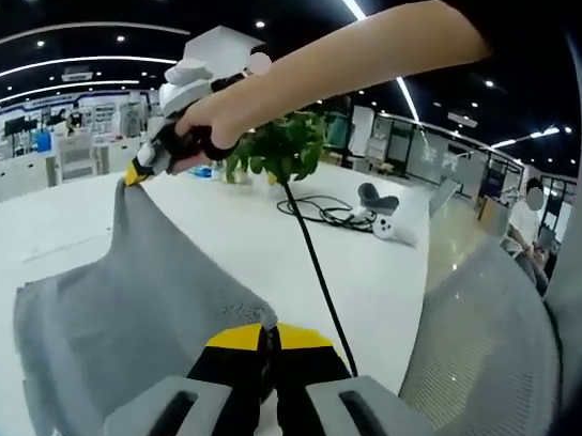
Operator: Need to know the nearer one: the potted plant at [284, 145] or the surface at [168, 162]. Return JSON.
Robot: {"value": "surface at [168, 162]"}
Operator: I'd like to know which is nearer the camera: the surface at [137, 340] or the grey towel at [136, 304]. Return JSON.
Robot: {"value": "surface at [137, 340]"}
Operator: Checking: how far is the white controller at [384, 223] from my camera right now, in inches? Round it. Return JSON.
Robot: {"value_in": 24}
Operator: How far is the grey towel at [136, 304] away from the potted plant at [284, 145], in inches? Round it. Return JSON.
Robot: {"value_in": 23}
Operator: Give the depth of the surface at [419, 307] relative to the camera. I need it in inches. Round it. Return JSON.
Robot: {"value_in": 13}
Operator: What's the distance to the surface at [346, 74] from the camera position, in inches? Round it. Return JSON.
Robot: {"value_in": 6}
